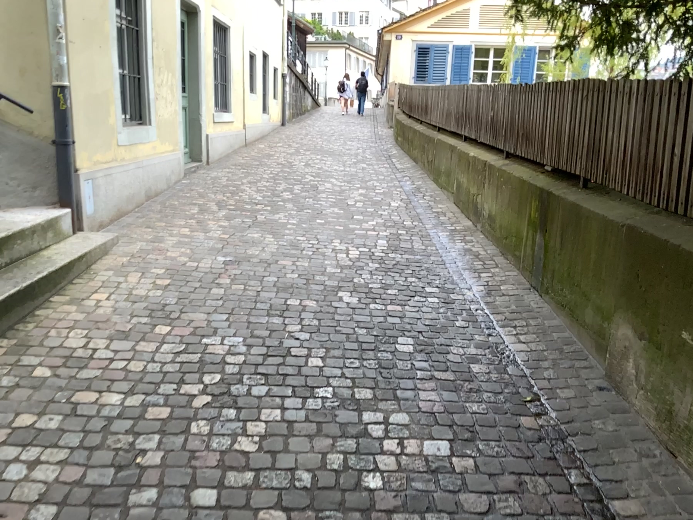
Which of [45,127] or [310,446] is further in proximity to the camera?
[45,127]

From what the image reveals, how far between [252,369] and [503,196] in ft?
9.38

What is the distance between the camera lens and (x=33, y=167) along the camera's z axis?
14.8ft

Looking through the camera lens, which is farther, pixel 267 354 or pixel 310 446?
pixel 267 354

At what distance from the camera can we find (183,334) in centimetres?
325

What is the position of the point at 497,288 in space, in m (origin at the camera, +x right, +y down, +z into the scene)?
(1.06, 0.20, 4.30)

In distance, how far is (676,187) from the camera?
2707 millimetres

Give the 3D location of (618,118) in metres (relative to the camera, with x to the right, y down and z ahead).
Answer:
(1.44, -0.75, 3.23)

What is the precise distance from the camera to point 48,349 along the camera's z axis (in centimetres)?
299

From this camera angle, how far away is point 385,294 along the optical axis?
4062 millimetres

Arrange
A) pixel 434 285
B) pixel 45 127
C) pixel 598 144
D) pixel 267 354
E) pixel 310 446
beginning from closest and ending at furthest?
1. pixel 310 446
2. pixel 267 354
3. pixel 598 144
4. pixel 434 285
5. pixel 45 127

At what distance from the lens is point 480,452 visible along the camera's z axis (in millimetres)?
2415

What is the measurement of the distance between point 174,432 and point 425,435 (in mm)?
1002

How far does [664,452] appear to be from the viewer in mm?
2404

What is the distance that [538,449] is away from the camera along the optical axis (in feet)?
8.05

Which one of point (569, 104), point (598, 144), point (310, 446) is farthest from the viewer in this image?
point (569, 104)

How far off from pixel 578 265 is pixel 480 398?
1127 mm

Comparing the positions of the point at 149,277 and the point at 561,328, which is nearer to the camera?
the point at 561,328

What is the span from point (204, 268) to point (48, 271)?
3.30 ft

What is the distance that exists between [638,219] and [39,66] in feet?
13.7

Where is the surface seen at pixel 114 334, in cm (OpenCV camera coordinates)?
(-121, 39, 319)

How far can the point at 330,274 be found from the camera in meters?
4.38

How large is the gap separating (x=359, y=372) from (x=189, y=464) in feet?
3.32
